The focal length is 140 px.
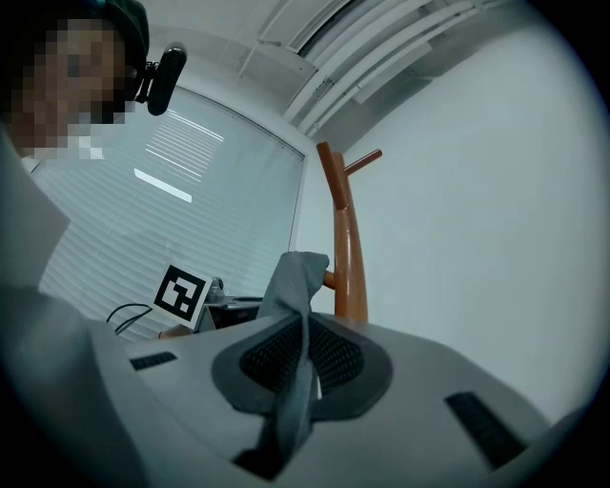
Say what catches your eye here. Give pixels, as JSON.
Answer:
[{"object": "garment", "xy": [296, 276]}, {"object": "pole", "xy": [352, 257]}]

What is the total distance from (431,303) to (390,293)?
5.56 inches

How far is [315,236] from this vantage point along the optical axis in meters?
0.63

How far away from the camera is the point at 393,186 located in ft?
1.93

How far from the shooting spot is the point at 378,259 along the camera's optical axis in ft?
1.75

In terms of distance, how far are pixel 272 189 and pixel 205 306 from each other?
559mm

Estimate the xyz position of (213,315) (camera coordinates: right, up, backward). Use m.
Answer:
(-0.109, -0.089, -0.143)

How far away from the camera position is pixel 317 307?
0.50 metres

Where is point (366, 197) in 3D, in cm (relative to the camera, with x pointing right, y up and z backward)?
(32.3, 23.3, -71.1)

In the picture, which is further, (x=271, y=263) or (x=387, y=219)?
(x=387, y=219)

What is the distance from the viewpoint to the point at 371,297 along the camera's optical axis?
492 mm

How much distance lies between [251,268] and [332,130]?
1616mm

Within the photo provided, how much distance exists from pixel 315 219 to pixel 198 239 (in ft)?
1.58

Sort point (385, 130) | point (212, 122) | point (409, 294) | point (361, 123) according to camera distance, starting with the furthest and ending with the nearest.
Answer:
point (361, 123)
point (385, 130)
point (212, 122)
point (409, 294)

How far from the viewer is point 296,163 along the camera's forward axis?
31.56 inches

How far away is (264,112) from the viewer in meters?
0.81

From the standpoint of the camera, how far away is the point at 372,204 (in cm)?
66.6

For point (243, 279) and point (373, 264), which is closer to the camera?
point (243, 279)
